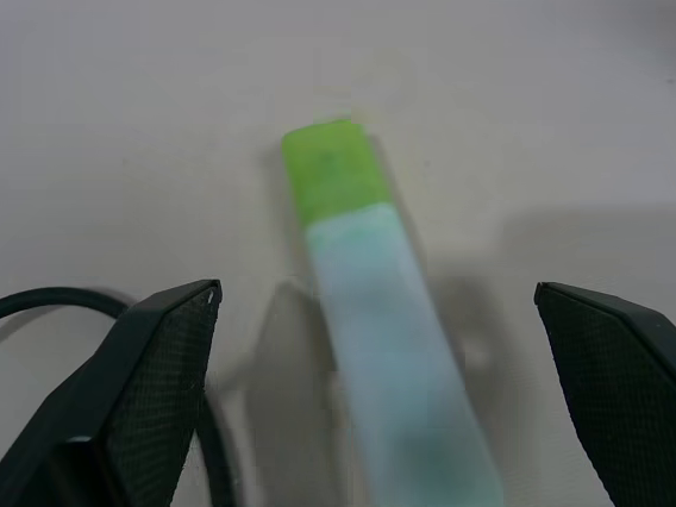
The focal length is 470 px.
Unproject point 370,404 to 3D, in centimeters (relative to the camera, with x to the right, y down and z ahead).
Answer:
(0.7, 3.0, 9.3)

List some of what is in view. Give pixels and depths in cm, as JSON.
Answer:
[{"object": "pale green highlighter", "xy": [386, 364], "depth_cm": 9.6}]

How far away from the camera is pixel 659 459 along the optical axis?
0.063 m

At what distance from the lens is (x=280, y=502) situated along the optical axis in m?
0.101

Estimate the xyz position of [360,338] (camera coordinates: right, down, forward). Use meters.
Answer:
(0.005, 0.018, 0.099)

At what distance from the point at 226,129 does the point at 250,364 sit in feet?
0.242

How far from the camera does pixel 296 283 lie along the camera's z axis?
0.413 feet

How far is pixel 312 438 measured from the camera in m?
0.106

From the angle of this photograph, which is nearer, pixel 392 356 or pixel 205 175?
pixel 392 356

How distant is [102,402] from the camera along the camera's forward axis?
0.059 m

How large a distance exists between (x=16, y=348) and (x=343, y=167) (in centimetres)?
9.5

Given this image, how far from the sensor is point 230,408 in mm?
111

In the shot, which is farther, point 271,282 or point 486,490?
point 271,282

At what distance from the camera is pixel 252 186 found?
137 millimetres

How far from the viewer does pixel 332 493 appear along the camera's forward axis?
10.1 cm

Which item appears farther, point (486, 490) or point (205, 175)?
point (205, 175)

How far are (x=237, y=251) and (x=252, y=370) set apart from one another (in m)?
0.033

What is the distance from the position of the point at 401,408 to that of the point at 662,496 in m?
0.044
